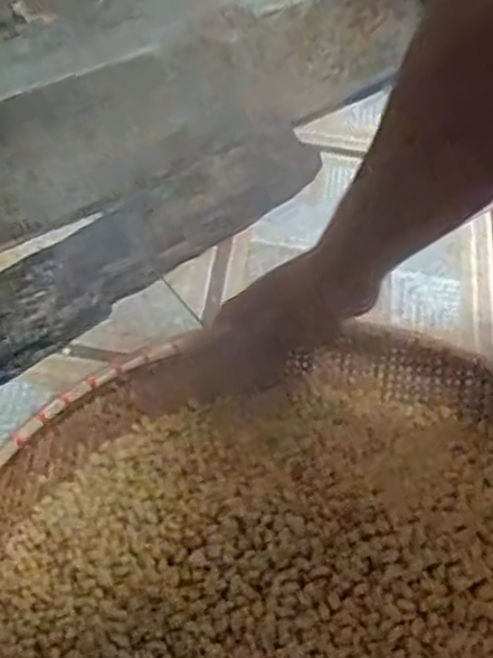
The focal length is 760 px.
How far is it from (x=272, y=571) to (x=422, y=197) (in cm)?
23.5

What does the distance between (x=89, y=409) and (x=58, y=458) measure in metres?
0.04

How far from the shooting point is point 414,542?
16.36 inches

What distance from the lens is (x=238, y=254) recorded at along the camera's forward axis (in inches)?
30.83

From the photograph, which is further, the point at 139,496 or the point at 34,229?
the point at 34,229

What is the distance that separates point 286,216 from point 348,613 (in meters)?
0.49

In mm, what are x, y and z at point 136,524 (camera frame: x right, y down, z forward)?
(-72, 129, 487)

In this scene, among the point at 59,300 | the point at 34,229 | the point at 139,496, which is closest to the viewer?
the point at 139,496

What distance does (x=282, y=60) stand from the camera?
2.729 feet

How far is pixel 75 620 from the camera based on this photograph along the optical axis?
0.45m

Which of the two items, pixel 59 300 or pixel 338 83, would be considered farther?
pixel 338 83

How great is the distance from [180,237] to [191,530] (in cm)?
36.3

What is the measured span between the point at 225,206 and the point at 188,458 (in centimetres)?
33.2

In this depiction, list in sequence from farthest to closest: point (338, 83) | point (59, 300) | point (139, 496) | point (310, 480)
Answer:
1. point (338, 83)
2. point (59, 300)
3. point (139, 496)
4. point (310, 480)

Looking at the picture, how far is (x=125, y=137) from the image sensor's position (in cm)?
77.2

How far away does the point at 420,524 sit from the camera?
0.43 m

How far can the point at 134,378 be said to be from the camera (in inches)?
23.09

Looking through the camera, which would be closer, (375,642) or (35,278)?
(375,642)

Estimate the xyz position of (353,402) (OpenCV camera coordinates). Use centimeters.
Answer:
(9.0, 6.2, 63.6)

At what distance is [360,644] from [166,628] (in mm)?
111

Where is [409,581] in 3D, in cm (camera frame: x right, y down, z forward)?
(8.8, 13.6, 39.9)

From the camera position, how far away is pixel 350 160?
88.3cm

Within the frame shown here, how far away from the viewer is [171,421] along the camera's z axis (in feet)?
1.97
